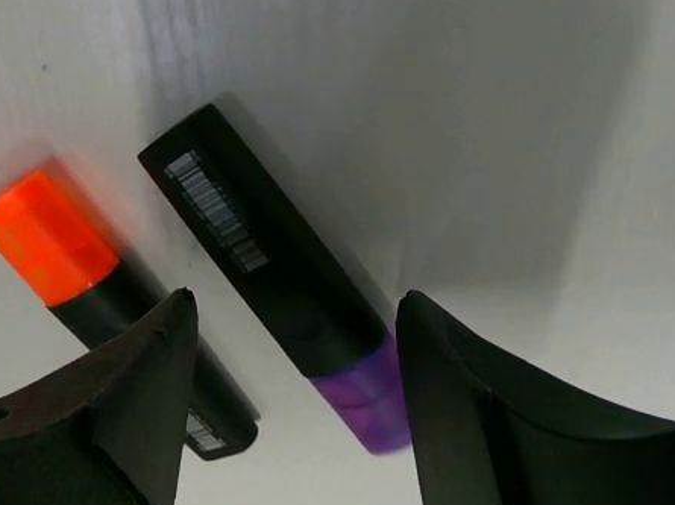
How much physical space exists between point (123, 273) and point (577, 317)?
119 mm

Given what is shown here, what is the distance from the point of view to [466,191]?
0.140m

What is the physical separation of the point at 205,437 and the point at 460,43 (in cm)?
13.5

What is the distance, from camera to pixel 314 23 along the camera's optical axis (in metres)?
0.123

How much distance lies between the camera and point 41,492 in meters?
0.060

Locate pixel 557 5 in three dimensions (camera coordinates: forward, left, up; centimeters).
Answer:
(11.5, -4.3, 4.8)

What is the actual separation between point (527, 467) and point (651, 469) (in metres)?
0.021

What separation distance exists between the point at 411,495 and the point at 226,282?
0.320 ft

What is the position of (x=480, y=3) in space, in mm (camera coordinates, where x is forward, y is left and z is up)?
(117, -28, 49)

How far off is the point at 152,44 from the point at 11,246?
66 mm

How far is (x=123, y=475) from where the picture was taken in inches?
3.47

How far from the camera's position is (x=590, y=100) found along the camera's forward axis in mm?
124

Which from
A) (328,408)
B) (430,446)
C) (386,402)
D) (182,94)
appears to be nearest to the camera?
(430,446)

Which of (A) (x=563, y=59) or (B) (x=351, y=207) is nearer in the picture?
(A) (x=563, y=59)

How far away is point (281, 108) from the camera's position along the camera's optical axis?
13.5cm

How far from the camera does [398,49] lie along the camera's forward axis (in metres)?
0.124

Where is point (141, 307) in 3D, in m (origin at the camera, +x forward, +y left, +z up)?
(0.164, 0.054, -0.015)

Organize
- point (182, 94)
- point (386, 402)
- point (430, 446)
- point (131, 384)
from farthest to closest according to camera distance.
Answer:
point (386, 402) → point (182, 94) → point (430, 446) → point (131, 384)

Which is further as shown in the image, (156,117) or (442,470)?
(156,117)

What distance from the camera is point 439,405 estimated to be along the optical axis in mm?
108

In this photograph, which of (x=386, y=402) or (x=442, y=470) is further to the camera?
(x=386, y=402)

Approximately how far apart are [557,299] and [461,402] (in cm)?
7.0

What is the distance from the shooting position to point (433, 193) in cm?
14.1
